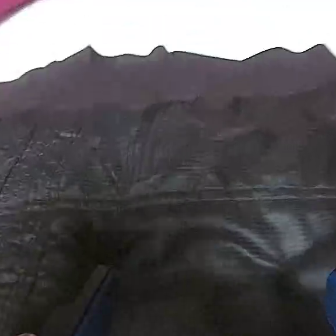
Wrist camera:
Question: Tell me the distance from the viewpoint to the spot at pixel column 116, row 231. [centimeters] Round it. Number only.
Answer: 19

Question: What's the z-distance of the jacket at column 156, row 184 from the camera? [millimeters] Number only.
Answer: 207

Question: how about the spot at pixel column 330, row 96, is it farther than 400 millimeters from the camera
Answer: No.

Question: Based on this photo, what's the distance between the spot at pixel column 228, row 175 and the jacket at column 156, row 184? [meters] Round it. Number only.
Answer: 0.04

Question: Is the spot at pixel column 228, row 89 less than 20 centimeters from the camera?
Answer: No.

